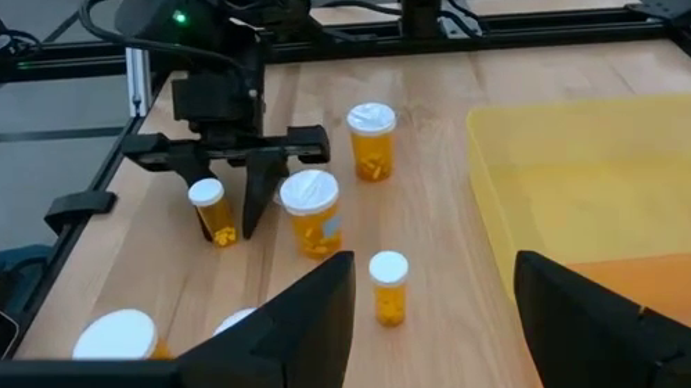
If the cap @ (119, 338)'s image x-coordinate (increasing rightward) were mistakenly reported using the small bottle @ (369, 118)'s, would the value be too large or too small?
too large
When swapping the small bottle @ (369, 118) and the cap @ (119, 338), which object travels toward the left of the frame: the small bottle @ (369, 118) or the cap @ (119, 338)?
the small bottle
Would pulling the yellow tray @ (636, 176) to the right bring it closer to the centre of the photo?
no
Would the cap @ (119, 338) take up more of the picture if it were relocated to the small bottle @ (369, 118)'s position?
no
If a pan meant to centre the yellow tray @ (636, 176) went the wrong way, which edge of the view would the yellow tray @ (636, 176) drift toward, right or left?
right
